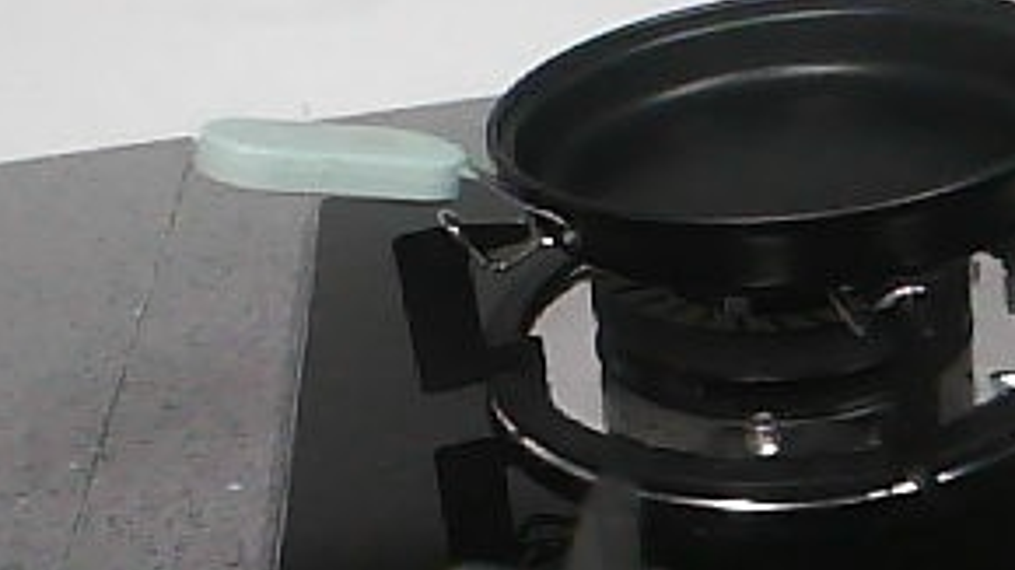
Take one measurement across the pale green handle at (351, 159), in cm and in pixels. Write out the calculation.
Actual span: about 6.5 cm
Endpoints: (196, 149), (469, 168)
Span in pixels = sqrt((469 - 196)^2 + (168 - 149)^2) = 274 px
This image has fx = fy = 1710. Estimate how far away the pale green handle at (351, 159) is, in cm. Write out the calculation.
Depth = focal length * actual span / span in pixels = 1710 * 6.5 / 274 = 40.6 cm
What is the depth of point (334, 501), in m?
0.474
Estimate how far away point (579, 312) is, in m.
0.524
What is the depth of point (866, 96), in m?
0.525
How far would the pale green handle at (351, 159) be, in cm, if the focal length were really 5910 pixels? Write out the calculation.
Depth = focal length * actual span / span in pixels = 5910 * 6.5 / 274 = 140.2 cm
